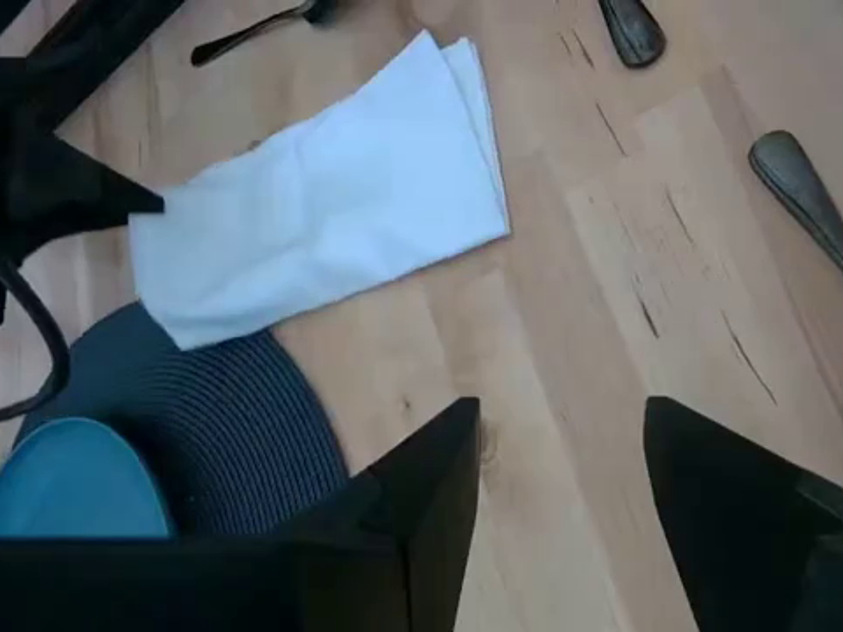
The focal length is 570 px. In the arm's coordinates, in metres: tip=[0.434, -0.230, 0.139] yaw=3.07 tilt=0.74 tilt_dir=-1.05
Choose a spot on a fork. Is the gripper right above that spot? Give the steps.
Fork: at (826, 225)
Spot straight below the gripper: (688, 436)
Gap right in the picture ≈ 0.058 m
Gap up in the picture ≈ 0.078 m
Picture right, in the arm's axes = (cos(yaw), sin(yaw)) = (cos(3.07), sin(3.07)) = (-0.997, 0.072)
Picture up, in the arm's axes = (-sin(yaw), cos(yaw)) = (-0.072, -0.997)
Move = gap right · picture right + gap up · picture up = 0.058 · (-0.997, 0.072) + 0.078 · (-0.072, -0.997) = (-0.063, -0.074) m
Target = tip + move = (0.434, -0.230) + (-0.063, -0.074) = (0.371, -0.304) m
Length of the move = √((-0.063)² + (-0.074)²) = 0.097 m
Lined up (within 0.02 m)? 0.097 ≥ 0.02, so no
